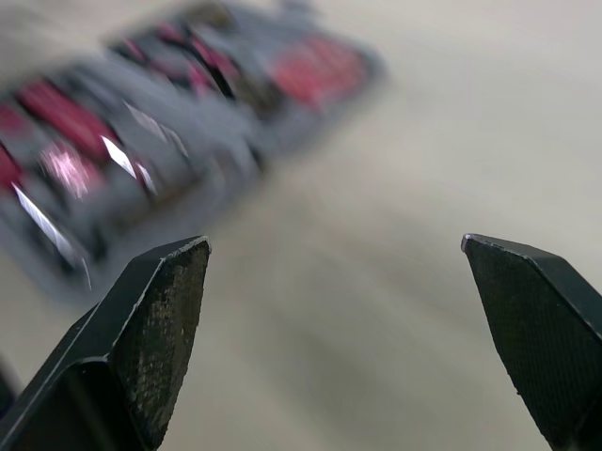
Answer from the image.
<question>Which of the surface at (552, 386) and the surface at (75, 136) is at the greater distance from the camera?</question>
<answer>the surface at (75, 136)</answer>
<question>Is the surface at (84, 60) or is the surface at (550, 371) the farther one from the camera?</question>
<answer>the surface at (84, 60)</answer>
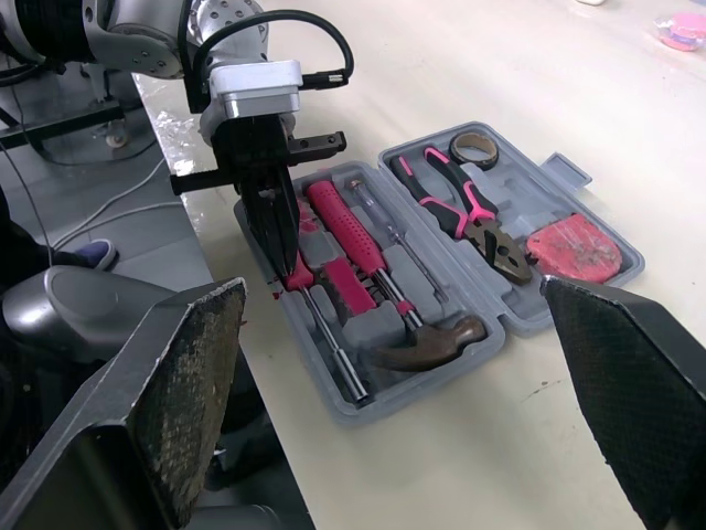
<question>Which of the surface at (429, 105) and the surface at (484, 313) is at the greater distance from the camera?</question>
<answer>the surface at (429, 105)</answer>
<question>Is the surface at (466, 86) or is the surface at (264, 255) the farther one from the camera?</question>
<answer>the surface at (466, 86)</answer>
